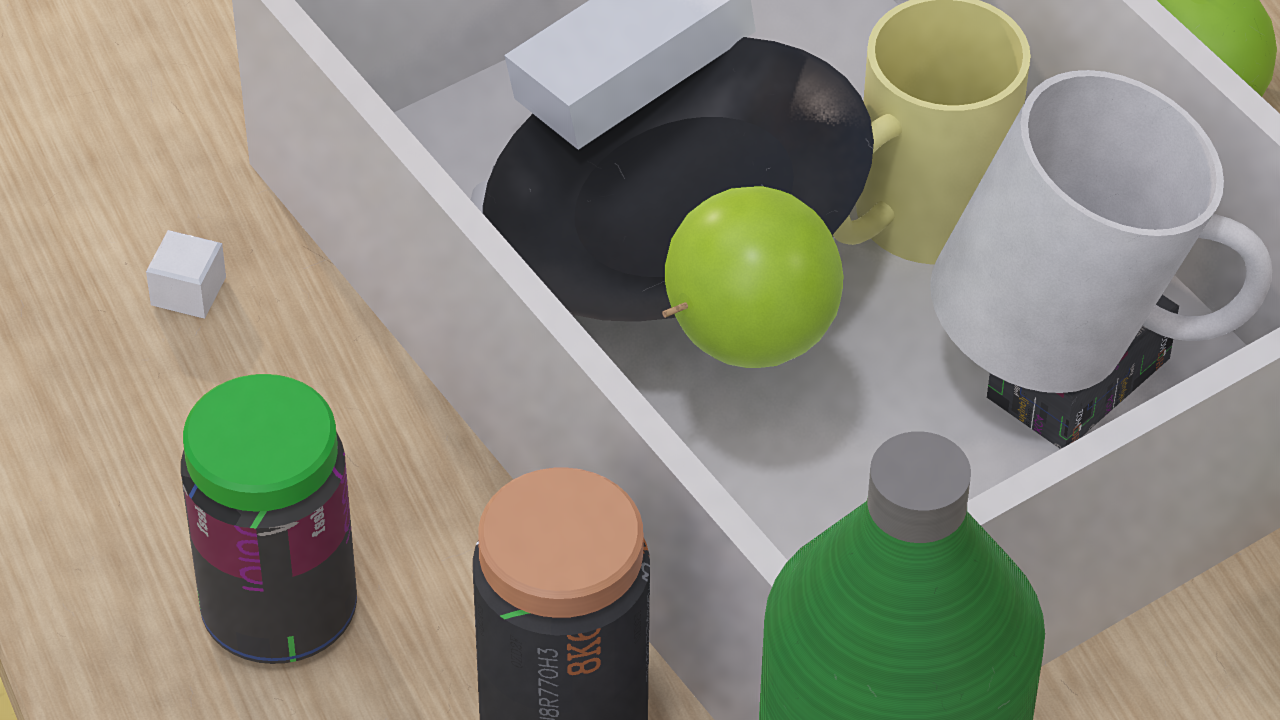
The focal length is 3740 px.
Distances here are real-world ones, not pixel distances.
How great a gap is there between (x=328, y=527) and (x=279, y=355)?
169mm

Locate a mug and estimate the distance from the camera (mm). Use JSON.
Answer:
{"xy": [931, 138], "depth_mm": 1517}

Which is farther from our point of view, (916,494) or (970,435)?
(970,435)

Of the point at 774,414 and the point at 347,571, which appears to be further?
the point at 774,414

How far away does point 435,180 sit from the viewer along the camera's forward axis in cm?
144.5

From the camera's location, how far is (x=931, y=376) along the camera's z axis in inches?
60.47

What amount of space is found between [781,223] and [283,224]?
0.916 ft

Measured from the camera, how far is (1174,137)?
1.458 m

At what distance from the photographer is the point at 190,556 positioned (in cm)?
147.8

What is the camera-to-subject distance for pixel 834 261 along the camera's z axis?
4.635ft

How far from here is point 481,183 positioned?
5.161 ft

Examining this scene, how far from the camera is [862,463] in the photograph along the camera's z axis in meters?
1.506

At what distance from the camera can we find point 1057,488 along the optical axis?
135.5cm

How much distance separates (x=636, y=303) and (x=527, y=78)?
0.121 m

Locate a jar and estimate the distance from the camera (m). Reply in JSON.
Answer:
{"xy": [562, 600], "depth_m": 1.295}

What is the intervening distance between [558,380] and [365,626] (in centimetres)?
13.1

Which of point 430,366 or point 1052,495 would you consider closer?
point 1052,495

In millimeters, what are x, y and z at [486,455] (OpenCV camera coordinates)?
(-62, 39, 1512)

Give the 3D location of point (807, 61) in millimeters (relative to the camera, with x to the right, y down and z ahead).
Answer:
(69, -124, 1549)
